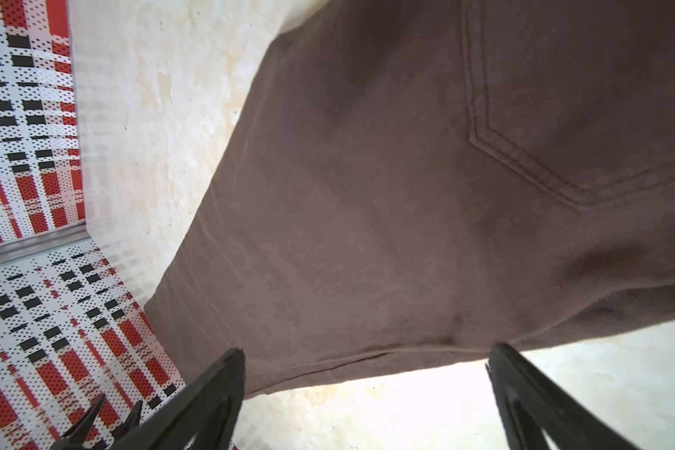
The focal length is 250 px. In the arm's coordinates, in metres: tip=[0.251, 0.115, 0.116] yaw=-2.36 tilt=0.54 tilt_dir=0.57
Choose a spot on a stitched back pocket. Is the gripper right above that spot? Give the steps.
Stitched back pocket: pixel (596, 82)
Going straight down, the gripper lands at: (439, 257)
Offset right in the image ≈ 0.060 m
Offset up in the image ≈ 0.096 m
Image right, in the arm's axes = (cos(yaw), sin(yaw)) = (cos(-2.36), sin(-2.36)) = (-0.710, -0.704)
Image up, in the arm's axes = (-sin(yaw), cos(yaw)) = (0.704, -0.710)
Move = offset right · image right + offset up · image up = 0.060 · (-0.710, -0.704) + 0.096 · (0.704, -0.710) = (0.025, -0.110) m
Goal = tip + move = (0.251, 0.115) + (0.025, -0.110) = (0.276, 0.005) m
Length of the move = √(0.025² + (-0.110)²) = 0.113 m
Lined up (within 0.02 m)? 0.113 ≥ 0.02, so no
